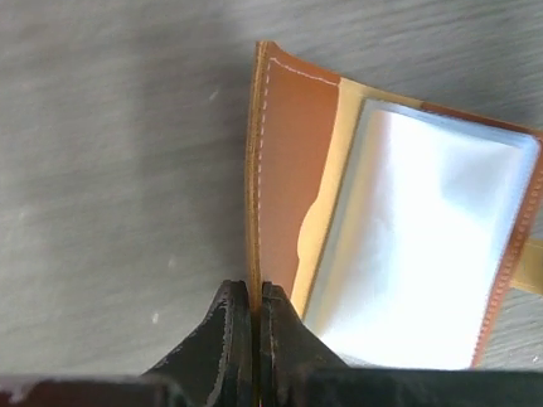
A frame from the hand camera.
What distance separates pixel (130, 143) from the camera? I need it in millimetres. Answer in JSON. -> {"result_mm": 170}
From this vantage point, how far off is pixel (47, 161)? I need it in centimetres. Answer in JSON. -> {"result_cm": 16.6}
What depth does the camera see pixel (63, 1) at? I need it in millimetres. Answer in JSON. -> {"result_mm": 157}
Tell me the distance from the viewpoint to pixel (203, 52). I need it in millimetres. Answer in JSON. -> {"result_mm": 169}
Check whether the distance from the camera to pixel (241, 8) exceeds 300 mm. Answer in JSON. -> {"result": false}
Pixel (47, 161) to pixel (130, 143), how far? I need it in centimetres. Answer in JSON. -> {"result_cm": 2.8}
